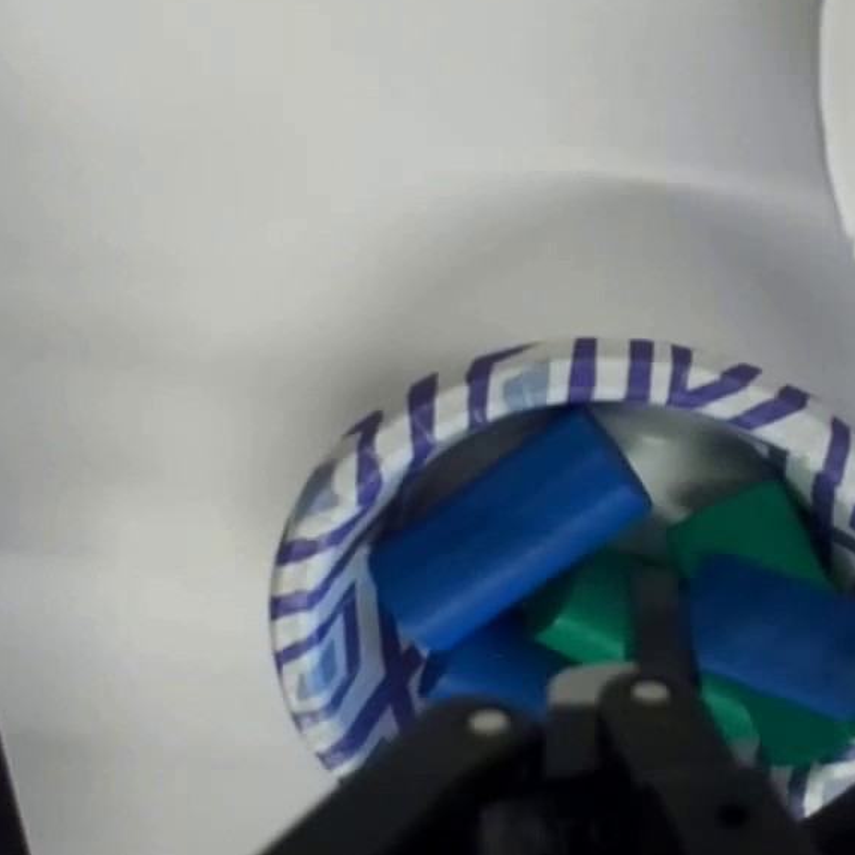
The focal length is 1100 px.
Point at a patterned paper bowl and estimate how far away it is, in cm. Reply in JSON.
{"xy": [309, 640], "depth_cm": 21.1}
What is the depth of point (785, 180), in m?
0.229
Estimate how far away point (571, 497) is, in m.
0.212
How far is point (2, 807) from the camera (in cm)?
139.3
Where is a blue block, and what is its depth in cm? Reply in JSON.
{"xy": [788, 640], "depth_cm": 17.1}
